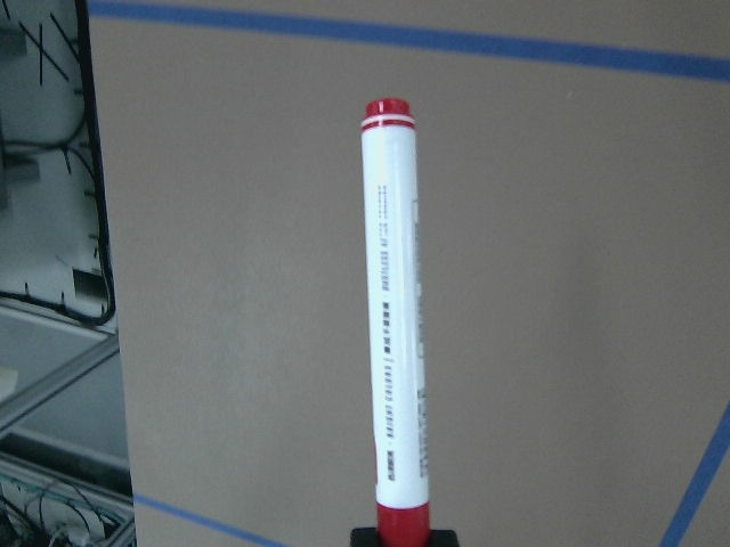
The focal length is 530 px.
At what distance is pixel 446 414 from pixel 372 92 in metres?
0.220

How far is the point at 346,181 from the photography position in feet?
1.036

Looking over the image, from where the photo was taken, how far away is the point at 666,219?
0.911ft

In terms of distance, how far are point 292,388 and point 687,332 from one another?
26.4 centimetres

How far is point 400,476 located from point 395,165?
0.255 feet

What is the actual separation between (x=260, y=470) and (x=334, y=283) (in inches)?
8.02

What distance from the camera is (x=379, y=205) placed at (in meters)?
0.130

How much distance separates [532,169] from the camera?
28.5 centimetres

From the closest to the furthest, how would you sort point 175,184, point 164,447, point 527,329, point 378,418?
point 378,418, point 527,329, point 175,184, point 164,447

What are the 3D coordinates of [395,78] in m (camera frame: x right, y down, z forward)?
(0.016, -0.106, 0.283)

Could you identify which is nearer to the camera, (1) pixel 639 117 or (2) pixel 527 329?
(1) pixel 639 117

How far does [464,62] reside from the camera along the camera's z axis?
0.271 metres

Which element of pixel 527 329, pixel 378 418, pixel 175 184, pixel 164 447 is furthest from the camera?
pixel 164 447

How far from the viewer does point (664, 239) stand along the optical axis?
28.3cm

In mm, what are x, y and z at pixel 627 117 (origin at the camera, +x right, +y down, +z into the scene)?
(130, -78, 262)

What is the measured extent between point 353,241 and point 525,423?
0.556ft

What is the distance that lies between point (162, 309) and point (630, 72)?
34.0 cm

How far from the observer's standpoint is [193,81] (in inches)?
12.39

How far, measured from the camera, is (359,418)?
1.299ft

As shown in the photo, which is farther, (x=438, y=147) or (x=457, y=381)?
(x=457, y=381)

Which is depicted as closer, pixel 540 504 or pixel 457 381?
pixel 457 381

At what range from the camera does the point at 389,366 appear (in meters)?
0.133

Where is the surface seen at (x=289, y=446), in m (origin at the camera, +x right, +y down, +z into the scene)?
(-0.062, 0.139, 0.430)
